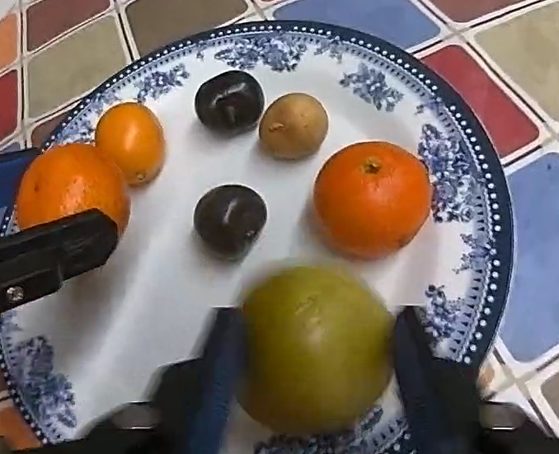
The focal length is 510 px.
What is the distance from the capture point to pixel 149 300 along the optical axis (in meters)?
0.195

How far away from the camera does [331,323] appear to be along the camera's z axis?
0.416 feet

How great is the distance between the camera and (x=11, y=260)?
12.0cm

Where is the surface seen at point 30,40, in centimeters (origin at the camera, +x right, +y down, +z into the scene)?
(-18.0, -12.8, 31.4)

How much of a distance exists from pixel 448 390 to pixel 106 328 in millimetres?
143

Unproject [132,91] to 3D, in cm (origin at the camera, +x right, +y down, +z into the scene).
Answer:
(-7.5, -6.7, 24.2)

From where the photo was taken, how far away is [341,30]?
0.224 m

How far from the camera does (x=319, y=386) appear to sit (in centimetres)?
12.4

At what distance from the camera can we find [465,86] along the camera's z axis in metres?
0.212

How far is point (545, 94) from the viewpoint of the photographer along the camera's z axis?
0.201 meters

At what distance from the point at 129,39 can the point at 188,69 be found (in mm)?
71

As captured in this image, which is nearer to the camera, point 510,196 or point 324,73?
point 510,196

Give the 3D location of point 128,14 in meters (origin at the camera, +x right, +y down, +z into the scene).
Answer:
(-0.100, -0.135, 0.297)

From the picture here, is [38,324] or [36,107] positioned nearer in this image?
[38,324]

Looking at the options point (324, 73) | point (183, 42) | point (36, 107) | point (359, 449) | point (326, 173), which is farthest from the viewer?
point (36, 107)

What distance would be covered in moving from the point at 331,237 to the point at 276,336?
0.192 feet

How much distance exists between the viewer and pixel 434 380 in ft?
0.316

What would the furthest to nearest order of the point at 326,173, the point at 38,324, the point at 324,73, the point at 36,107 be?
the point at 36,107 → the point at 324,73 → the point at 38,324 → the point at 326,173

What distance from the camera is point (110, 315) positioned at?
0.196 metres

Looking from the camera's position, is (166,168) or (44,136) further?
(44,136)

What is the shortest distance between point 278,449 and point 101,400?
7.0 centimetres

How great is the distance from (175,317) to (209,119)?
0.084m

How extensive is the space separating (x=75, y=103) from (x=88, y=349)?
5.79 inches
